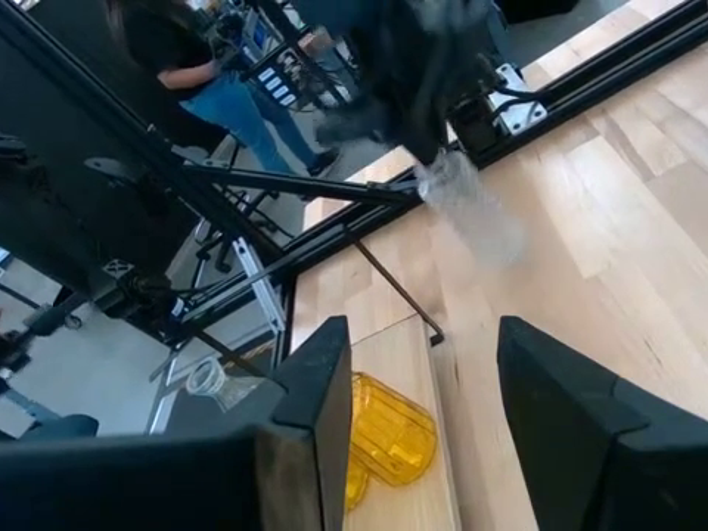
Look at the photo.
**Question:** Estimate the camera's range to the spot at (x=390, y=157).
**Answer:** 839 mm

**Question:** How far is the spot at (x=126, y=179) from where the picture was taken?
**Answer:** 2756 mm

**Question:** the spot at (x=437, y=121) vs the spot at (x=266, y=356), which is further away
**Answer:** the spot at (x=266, y=356)

